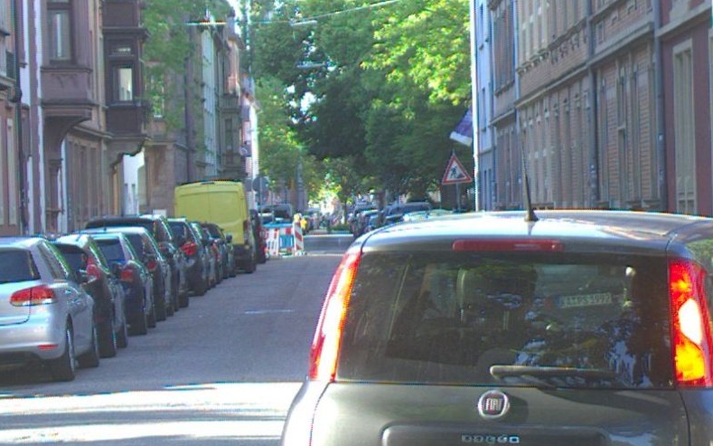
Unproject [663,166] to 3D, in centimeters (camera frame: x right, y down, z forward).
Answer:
(522, -95, 5250)

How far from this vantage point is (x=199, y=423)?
22416mm

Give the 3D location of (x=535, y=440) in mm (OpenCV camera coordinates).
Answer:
(533, 644, 9230)

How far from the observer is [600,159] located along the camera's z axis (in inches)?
2660

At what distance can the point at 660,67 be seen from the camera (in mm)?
51816

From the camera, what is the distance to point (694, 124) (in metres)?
47.1

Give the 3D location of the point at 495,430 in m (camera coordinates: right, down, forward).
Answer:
(0.42, 0.62, 9.27)

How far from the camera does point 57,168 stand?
71065 mm

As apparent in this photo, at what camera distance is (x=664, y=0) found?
51.4 meters

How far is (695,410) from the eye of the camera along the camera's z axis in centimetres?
921

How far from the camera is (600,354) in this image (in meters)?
9.28

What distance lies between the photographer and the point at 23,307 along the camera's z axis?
30.3m
